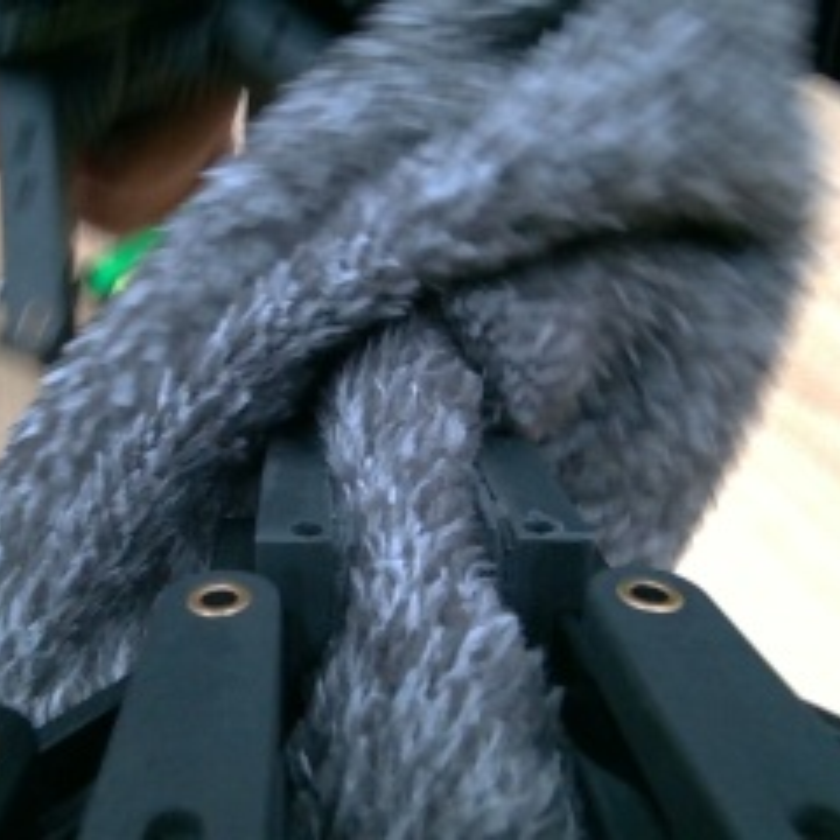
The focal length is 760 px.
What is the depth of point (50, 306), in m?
0.13
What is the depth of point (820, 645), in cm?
22.0
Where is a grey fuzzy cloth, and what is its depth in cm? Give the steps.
Location: (411, 390)
Opposite edges: (154, 254), (711, 492)
Apparent span = sqrt((711 - 154)**2 + (492 - 254)**2) = 606 px
True span ~ 7.2 cm
Depth = focal length * true span / apparent span = 760 * 7.2 / 606 = 9.0 cm
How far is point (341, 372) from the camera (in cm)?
8.8
